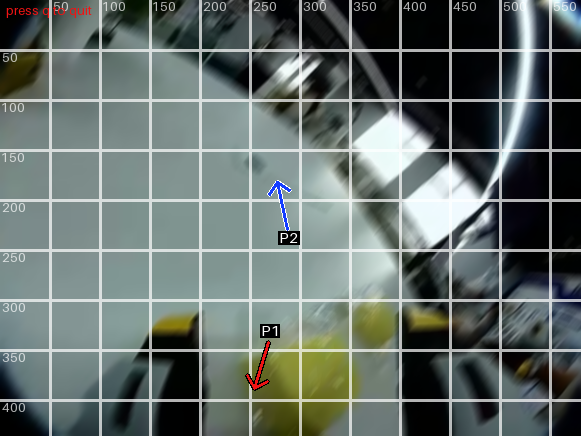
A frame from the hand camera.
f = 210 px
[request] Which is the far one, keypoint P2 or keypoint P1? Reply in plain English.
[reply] keypoint P2
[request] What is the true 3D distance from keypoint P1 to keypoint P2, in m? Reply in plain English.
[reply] 0.35 metres or so.
